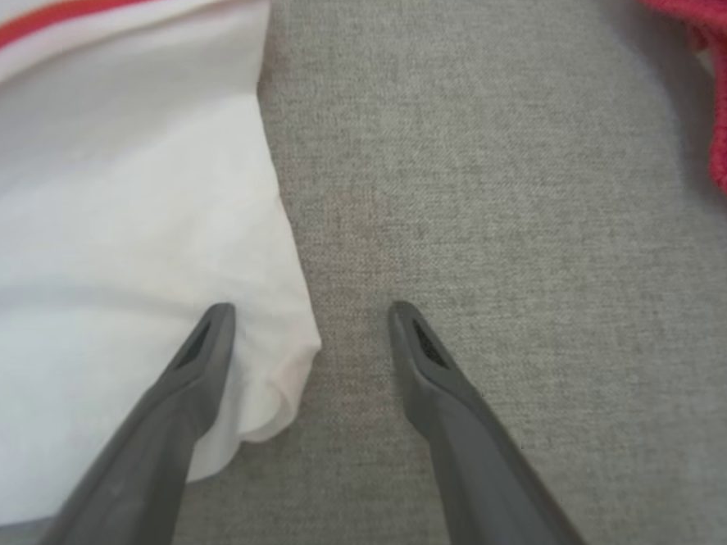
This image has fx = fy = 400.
1. Pixel column 479, row 408 is how far from the camera? In centimetres, please.
It's roughly 7.7 cm from the lens.
2. From the camera, how far is pixel column 520, row 43? In centimetres, please.
Somewhere near 12.8 cm.
3. depth from camera for pixel column 289, row 47
In centimetres, please.
The camera is 11.9 cm from pixel column 289, row 47.
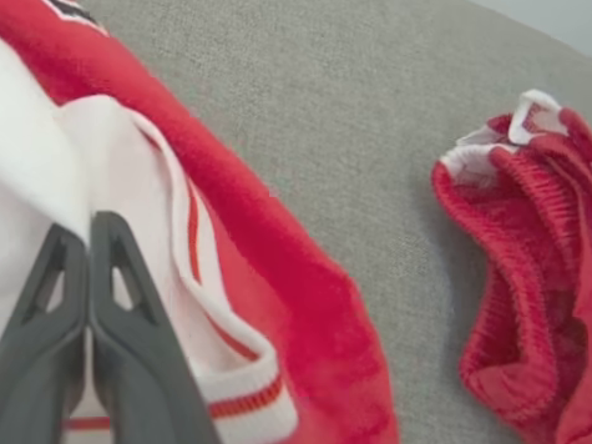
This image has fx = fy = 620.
4. Pixel column 348, row 351 is how far from the camera? In centimetres, please.
It's roughly 17.5 cm from the lens.
5. From the camera, how far is pixel column 324, row 6? In centimetres, please.
Somewhere near 30.9 cm.
6. depth from camera for pixel column 339, row 178
In centimetres, please.
The camera is 23.8 cm from pixel column 339, row 178.
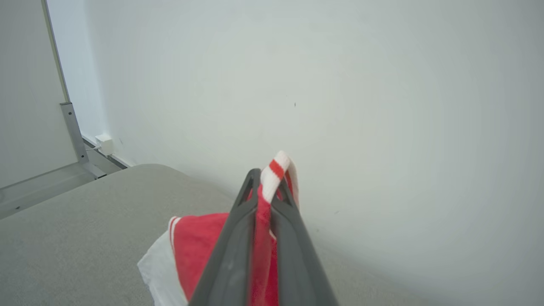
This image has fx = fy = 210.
7. Pixel column 366, row 283 is how far from the camera? In centimetres, please.
It's roughly 32.9 cm from the lens.
8. From the camera, how far is pixel column 395, row 229? In centimetres, please.
Somewhere near 43.0 cm.
9. depth from camera for pixel column 495, row 126
In centimetres, please.
The camera is 29.8 cm from pixel column 495, row 126.
